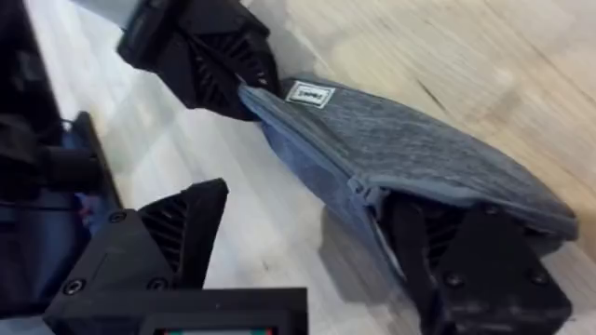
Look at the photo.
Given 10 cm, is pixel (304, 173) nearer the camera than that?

no

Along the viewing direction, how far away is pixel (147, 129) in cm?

44.7

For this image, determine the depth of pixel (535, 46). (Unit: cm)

22.3

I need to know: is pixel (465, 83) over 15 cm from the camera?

yes

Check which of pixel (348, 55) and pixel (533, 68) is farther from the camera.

pixel (348, 55)

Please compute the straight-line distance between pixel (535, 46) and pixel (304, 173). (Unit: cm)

17.5

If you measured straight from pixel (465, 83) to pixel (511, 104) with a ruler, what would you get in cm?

3.4

